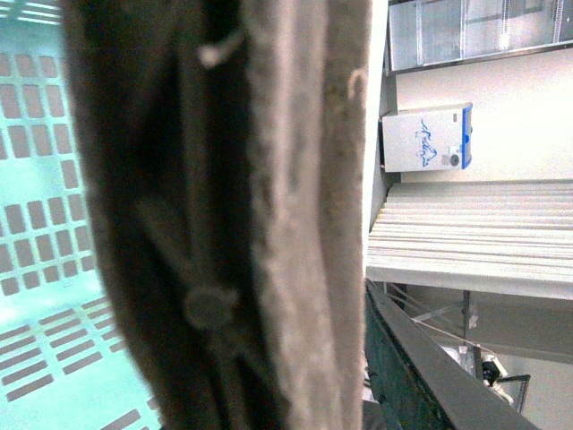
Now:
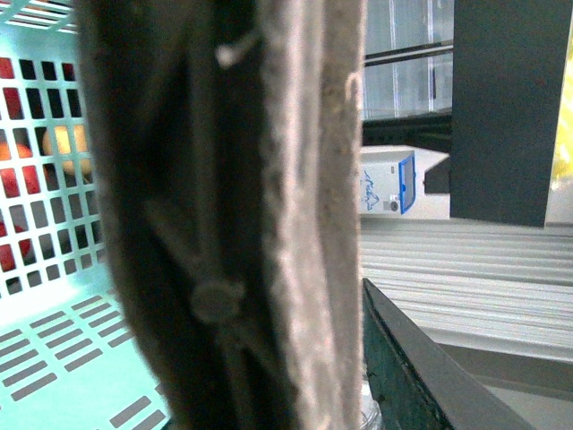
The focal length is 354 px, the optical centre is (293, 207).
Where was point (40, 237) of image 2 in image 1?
[37, 238]
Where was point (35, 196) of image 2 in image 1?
[32, 196]
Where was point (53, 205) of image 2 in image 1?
[51, 206]
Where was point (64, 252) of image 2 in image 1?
[62, 254]
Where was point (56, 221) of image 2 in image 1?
[55, 222]
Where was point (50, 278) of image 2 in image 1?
[48, 280]
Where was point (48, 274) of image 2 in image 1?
[46, 276]
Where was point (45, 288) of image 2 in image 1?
[43, 287]
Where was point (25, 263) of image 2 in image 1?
[21, 264]
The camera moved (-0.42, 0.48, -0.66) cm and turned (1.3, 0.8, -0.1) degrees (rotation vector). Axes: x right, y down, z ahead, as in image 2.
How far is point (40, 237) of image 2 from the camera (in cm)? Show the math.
In image 1: (37, 238)
Lens distortion: too large to triangulate
Depth by eye ≈ 27.6 cm
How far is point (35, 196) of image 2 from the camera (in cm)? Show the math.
In image 1: (32, 196)
Lens distortion: too large to triangulate
Depth by eye ≈ 26.7 cm
